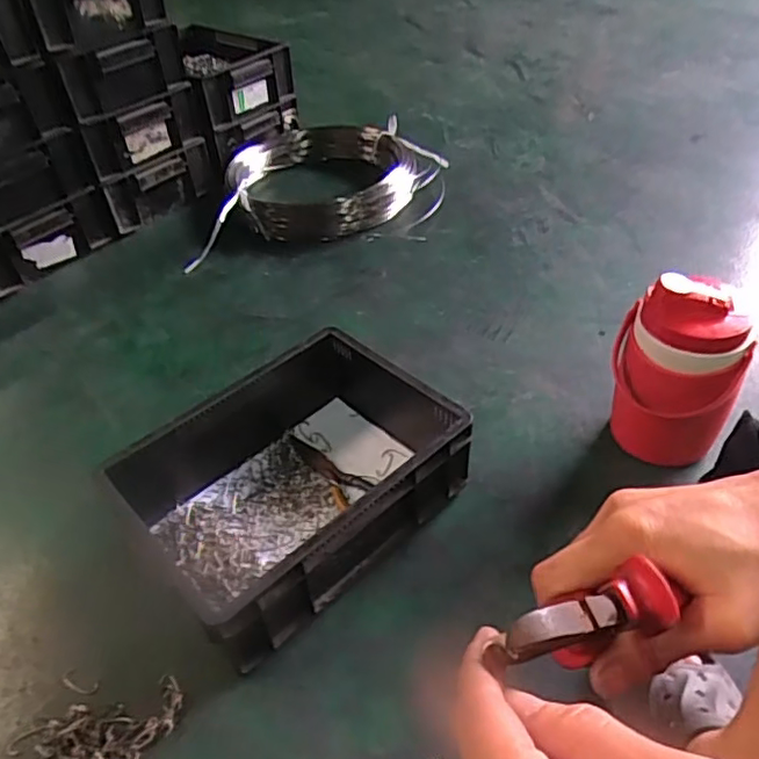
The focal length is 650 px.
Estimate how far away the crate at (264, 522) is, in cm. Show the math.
Endpoints: (206, 631), (469, 412)
Actual size ~ 38.8 cm
Size in pixels = sqrt((469 - 206)**2 + (631 - 412)**2) = 342 px
Depth = focal length * actual size / size in pixels = 650 * 38.8 / 342 = 73.7 cm
